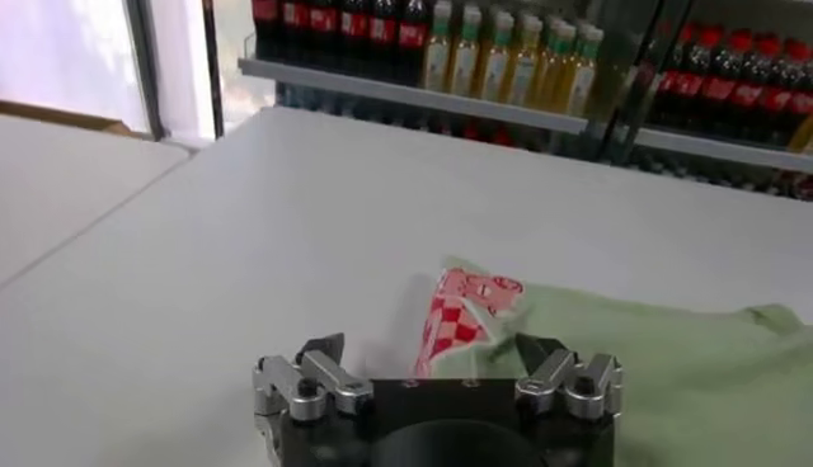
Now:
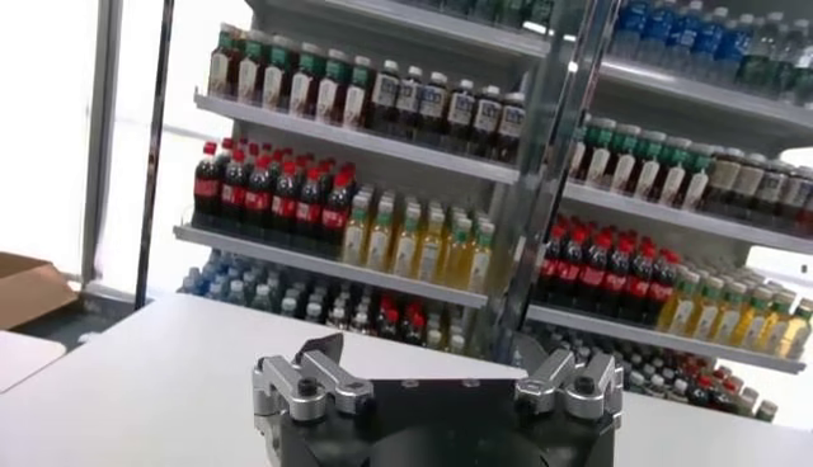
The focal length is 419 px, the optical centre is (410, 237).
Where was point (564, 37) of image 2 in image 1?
out of view
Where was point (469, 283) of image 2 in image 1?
[568, 105]
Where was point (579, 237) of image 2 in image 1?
[710, 41]
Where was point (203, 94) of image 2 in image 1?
out of view
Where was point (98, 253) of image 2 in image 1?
[161, 105]
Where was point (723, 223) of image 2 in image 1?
out of view
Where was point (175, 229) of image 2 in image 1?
[240, 62]
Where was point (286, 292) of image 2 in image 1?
hidden
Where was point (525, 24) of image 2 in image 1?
out of view
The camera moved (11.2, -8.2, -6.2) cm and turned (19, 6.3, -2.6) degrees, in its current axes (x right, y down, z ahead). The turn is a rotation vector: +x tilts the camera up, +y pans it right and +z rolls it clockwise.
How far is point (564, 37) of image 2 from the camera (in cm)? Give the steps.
In image 1: out of view, so can't triangulate
Estimated depth ≈ 101.2 cm
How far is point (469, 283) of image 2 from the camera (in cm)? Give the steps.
In image 1: (568, 105)
Lens distortion: small
Corrected for the turn = (568, 105) rotated by (-19, -6.3, 2.6) degrees = (514, 256)
Disparity in x = 514 - 469 = 45 px
Pixels from centre = 514 - 410 = 104 px
Depth = (focal length × move right - pixels from centre × move ahead) / disparity = (419 × 11.2 - 104 × (-6.2)) / 45 = (4692.8 - (-644.8)) / 45 = 5337.6 / 45 = 118.6 cm
